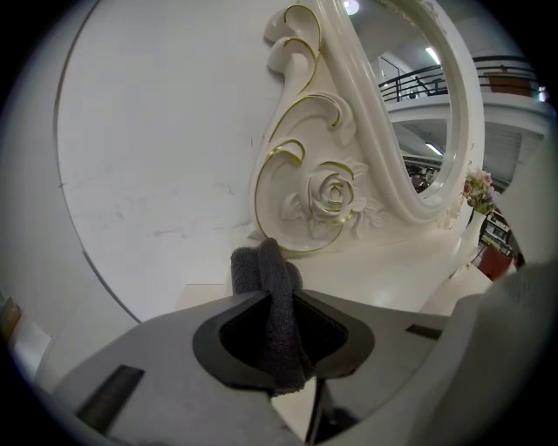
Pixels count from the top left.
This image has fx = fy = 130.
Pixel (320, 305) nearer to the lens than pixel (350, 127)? Yes.
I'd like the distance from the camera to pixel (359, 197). 0.154 meters.
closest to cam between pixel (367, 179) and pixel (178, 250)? Pixel (367, 179).
